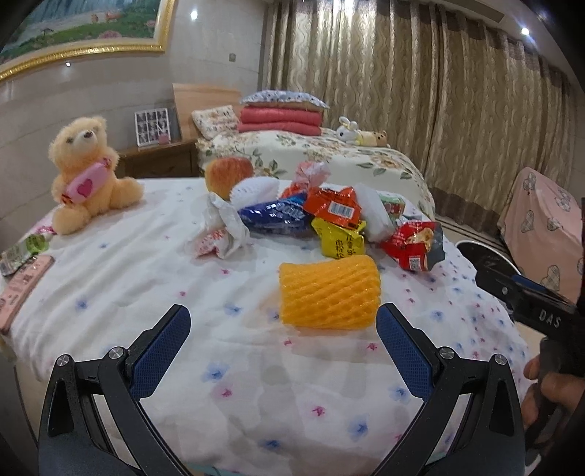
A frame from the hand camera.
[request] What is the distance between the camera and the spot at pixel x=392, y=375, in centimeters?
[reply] roughly 13 cm
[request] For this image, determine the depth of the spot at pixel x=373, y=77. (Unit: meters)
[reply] roughly 1.56 m
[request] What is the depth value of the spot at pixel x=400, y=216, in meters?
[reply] roughly 0.31 m
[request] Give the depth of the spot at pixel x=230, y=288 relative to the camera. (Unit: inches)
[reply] roughly 8 in
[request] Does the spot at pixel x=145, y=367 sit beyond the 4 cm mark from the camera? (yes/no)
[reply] yes
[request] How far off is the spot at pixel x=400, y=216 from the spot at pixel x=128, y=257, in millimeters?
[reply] roughly 379 mm
